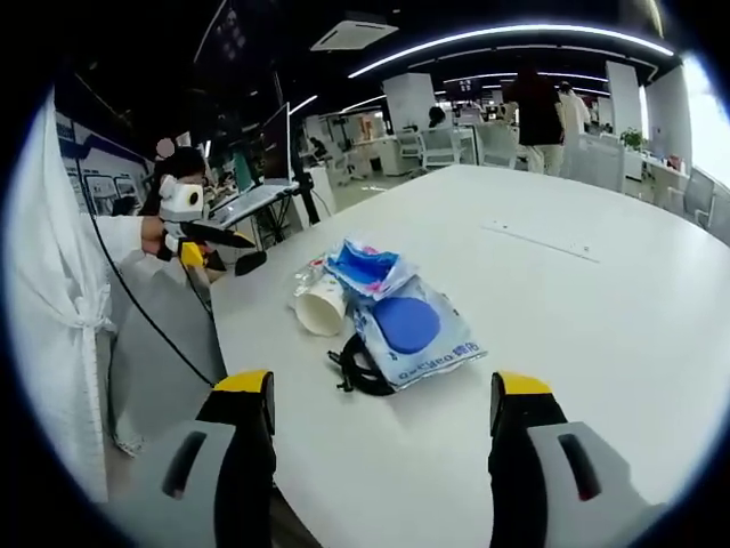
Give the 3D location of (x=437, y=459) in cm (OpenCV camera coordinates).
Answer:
(5.6, 17.7, 16.4)

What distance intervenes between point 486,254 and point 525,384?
0.371 metres

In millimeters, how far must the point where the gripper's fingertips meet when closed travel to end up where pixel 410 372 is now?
101

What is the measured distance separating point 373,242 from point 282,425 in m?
0.421

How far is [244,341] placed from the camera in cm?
35.2

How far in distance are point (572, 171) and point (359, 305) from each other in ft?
5.104

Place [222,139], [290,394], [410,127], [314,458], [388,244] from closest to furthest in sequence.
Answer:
[314,458]
[290,394]
[388,244]
[222,139]
[410,127]

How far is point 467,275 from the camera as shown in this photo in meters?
0.379

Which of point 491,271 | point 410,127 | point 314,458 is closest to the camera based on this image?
point 314,458

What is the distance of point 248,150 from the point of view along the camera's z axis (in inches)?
48.26

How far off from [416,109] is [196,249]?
5.610m

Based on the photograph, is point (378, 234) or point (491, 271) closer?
point (491, 271)

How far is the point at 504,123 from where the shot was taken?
215.0 centimetres

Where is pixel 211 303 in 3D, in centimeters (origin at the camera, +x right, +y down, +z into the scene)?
(-40.2, 8.7, 48.2)

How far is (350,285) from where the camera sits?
0.343 meters

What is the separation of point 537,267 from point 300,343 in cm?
40.6

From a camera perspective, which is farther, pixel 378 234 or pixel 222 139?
pixel 222 139

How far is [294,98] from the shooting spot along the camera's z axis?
431.0cm

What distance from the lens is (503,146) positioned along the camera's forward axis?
93.19 inches

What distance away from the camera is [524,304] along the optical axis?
0.295 metres

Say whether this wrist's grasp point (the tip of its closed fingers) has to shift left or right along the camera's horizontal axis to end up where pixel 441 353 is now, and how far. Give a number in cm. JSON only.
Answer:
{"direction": "right", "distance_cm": 5.7}

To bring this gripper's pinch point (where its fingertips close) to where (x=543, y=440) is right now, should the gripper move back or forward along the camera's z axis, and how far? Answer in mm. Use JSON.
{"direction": "back", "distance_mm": 83}

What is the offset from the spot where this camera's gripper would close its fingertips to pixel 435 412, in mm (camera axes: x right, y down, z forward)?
(48, 93, 80)

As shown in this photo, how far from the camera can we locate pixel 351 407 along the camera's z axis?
0.233 meters

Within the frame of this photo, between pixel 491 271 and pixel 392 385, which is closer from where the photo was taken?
pixel 392 385

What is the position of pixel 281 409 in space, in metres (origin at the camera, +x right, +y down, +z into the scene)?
(-0.116, 0.172, 0.239)

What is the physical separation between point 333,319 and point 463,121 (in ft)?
12.334
